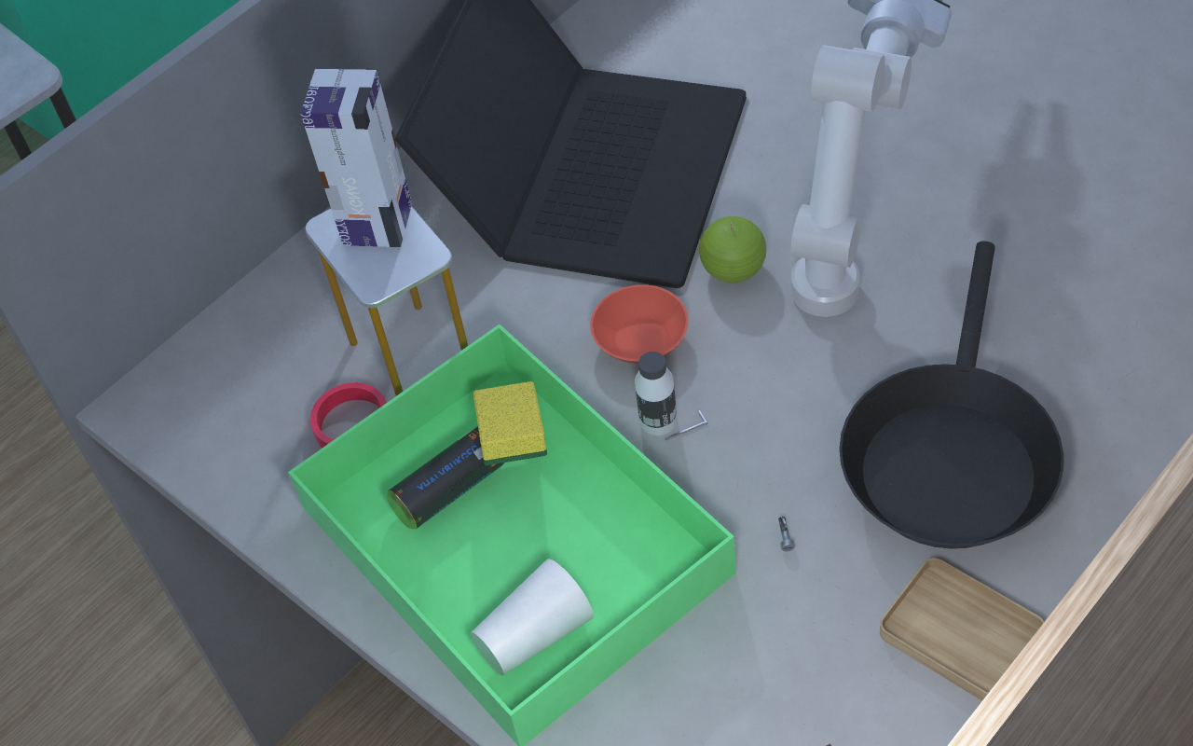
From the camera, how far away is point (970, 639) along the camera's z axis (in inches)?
67.89

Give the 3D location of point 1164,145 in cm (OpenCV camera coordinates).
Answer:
(72.2, -29.0, 212.1)

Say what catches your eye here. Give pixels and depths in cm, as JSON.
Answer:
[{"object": "sponge", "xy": [509, 423], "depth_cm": 183.1}, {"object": "bolt", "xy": [786, 541], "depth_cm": 180.2}]

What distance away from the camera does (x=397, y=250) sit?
185.0 centimetres

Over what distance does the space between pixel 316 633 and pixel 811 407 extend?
1.11 meters

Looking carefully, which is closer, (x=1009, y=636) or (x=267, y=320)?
(x=1009, y=636)

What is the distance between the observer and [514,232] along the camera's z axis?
2.12 m

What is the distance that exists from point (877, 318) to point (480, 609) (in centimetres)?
59.4

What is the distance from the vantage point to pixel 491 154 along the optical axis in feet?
6.91

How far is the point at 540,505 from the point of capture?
1.87 metres

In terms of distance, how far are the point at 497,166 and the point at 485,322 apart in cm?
20.9

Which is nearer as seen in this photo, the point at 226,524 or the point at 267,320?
the point at 226,524

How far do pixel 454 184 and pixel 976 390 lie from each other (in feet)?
2.20

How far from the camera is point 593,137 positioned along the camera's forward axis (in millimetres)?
2208

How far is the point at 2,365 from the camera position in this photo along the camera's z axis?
10.944ft

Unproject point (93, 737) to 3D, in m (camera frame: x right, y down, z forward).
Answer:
(-0.848, 0.614, 2.813)

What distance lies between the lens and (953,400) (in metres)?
1.90

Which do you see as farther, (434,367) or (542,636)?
(434,367)
